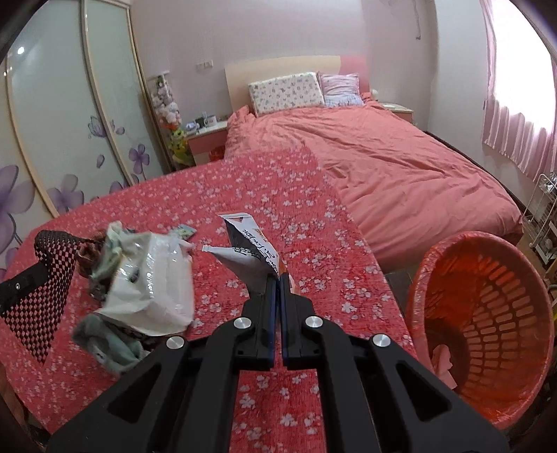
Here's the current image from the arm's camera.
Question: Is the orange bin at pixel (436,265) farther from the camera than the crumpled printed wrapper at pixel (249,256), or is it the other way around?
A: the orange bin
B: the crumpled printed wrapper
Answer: A: the orange bin

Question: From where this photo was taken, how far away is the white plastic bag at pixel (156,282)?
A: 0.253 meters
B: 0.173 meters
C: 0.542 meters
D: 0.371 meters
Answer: B: 0.173 meters

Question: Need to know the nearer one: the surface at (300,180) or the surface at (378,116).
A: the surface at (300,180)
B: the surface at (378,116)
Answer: A: the surface at (300,180)

